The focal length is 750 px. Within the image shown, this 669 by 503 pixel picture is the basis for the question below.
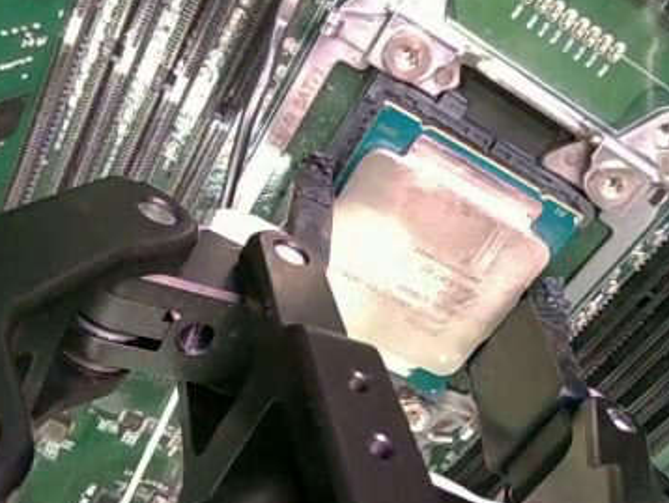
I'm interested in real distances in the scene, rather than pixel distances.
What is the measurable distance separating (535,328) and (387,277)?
30 millimetres

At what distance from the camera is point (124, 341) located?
103 millimetres

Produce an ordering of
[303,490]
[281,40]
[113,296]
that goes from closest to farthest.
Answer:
1. [303,490]
2. [113,296]
3. [281,40]

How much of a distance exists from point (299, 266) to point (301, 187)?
0.094ft

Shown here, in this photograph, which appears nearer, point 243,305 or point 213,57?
point 243,305

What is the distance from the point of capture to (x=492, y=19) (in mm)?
134

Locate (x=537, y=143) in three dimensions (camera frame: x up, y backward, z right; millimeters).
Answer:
(21, -143, 39)

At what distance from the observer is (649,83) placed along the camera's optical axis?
13.7 cm

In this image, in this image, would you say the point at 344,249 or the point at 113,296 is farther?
the point at 344,249

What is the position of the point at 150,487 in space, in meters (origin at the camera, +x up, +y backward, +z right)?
(-0.064, -0.198, -0.050)

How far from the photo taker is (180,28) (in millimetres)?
136

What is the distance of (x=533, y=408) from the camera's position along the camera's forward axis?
0.12 m

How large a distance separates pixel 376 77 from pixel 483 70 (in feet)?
0.06

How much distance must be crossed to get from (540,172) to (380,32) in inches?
1.59

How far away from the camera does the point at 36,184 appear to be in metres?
0.15

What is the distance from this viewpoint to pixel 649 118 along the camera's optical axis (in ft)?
0.46

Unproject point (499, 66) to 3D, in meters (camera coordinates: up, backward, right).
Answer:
(0.032, -0.133, 0.029)

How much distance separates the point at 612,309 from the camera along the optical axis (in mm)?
160

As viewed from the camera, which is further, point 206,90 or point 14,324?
point 206,90

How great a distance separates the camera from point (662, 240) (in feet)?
0.50

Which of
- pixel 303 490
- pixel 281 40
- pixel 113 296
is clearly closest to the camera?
pixel 303 490

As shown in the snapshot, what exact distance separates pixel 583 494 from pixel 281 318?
0.156 ft

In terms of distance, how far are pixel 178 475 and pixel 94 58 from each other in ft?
0.36
